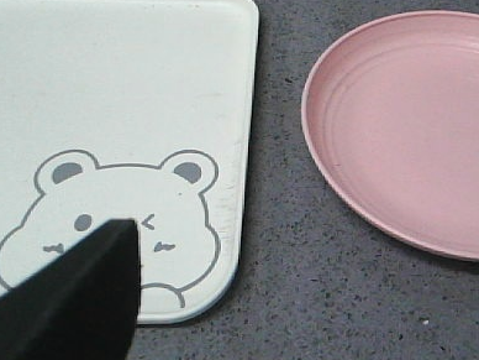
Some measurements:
Taking the tray at pixel column 75, row 71 as the fixed target, in which direction, right or left, must the pink plate at pixel column 472, row 132 travel within the frame? Return JSON.
Answer: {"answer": "left"}
To land on the tray at pixel column 75, row 71, should the pink plate at pixel column 472, row 132 move up or down on screen? Return JSON.
Answer: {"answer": "up"}
